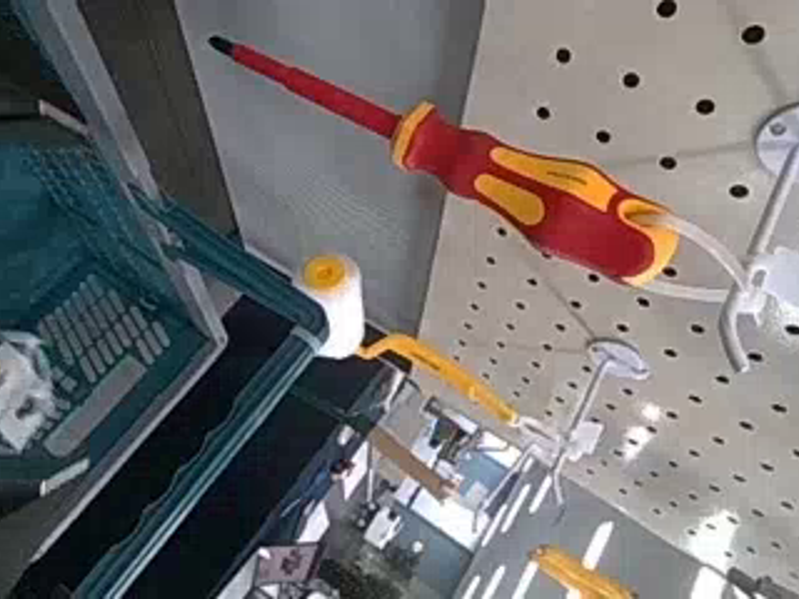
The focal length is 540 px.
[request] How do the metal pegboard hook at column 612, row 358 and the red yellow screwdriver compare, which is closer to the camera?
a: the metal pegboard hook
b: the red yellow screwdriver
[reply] b
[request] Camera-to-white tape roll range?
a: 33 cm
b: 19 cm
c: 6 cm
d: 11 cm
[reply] a
